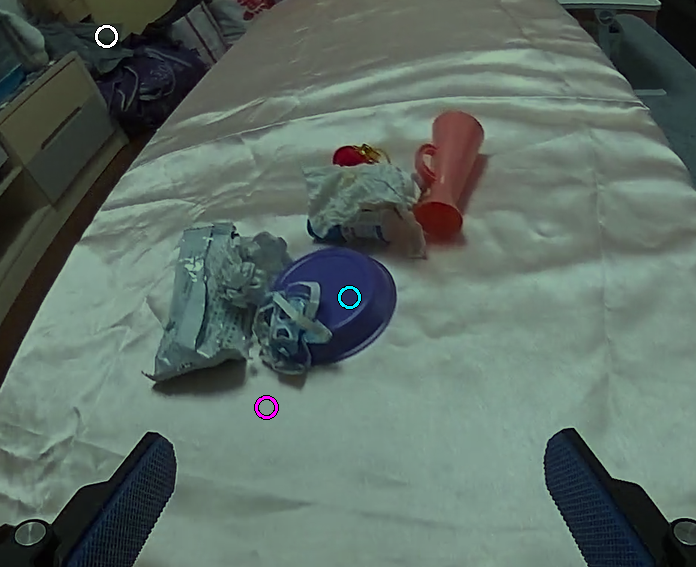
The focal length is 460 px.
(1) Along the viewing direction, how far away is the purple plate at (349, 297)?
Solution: Approx. 24.1 cm
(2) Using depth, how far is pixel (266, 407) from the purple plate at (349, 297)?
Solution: Approx. 7.1 cm
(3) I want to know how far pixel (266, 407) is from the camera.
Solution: Approx. 22.7 cm
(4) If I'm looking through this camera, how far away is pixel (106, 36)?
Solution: Approx. 159.3 cm
